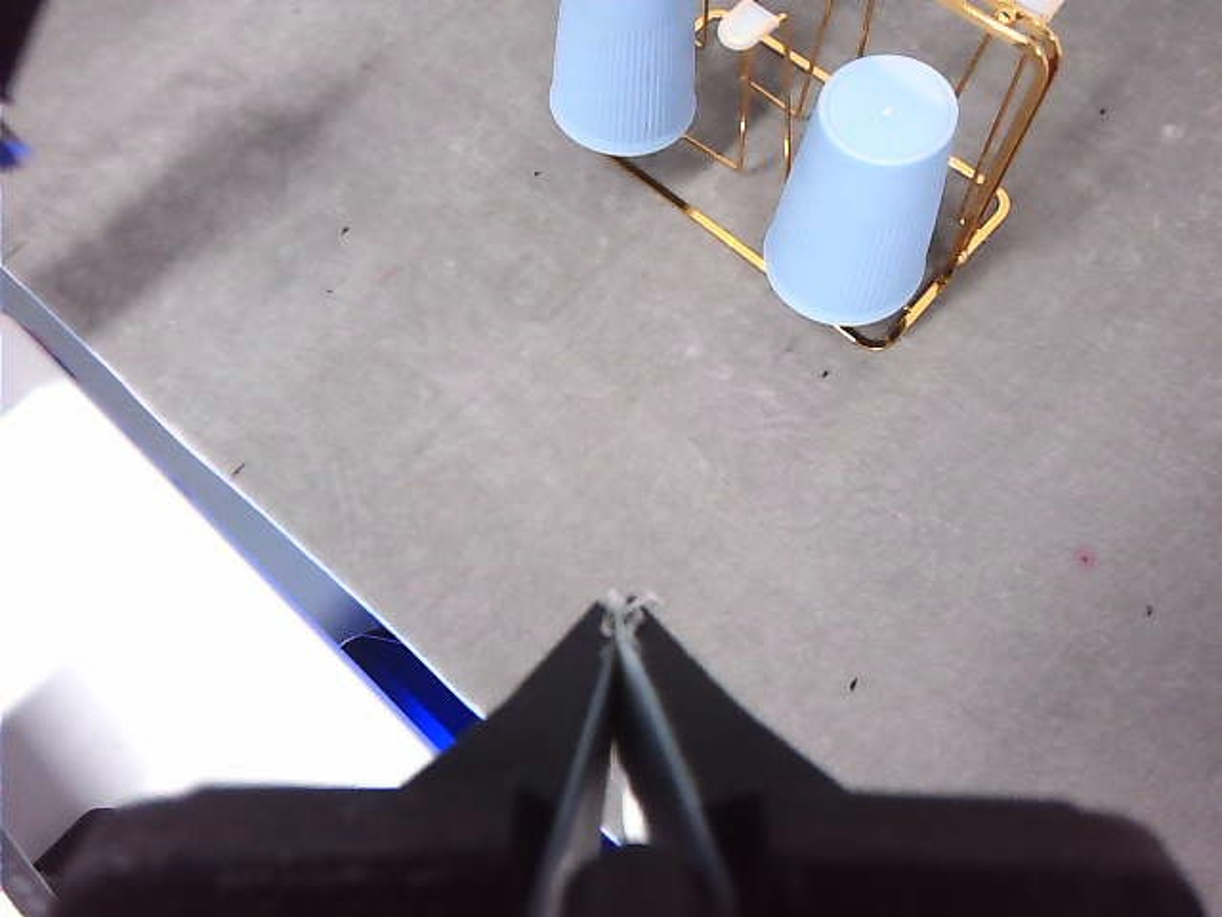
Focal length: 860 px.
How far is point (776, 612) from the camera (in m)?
0.435
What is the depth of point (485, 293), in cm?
50.3
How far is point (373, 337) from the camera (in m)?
0.498
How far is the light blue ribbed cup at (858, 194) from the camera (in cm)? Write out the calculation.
Physical size ≈ 12.4 cm
Edge pixels: (829, 324), (891, 56)
Size in pixels = √((891 - 829)² + (324 - 56)²) = 275 px
Depth = focal length × physical size / size in pixels = 860 × 12.4 / 275 = 38.8 cm
